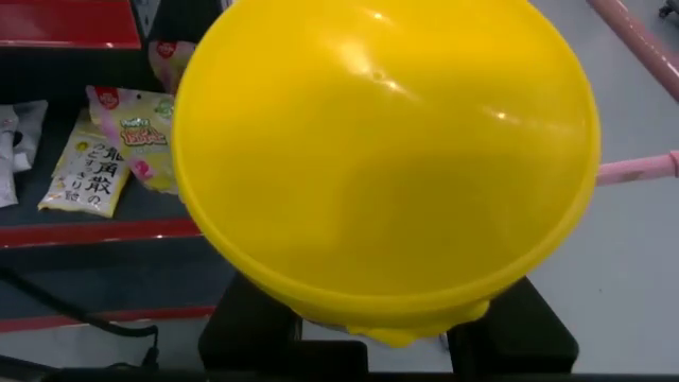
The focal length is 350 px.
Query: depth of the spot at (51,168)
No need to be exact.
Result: 0.7 m
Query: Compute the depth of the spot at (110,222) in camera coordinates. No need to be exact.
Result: 0.7 m
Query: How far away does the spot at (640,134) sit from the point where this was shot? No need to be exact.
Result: 1.6 m
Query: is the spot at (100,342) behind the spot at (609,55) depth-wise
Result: no
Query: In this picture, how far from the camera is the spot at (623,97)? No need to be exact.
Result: 1.7 m
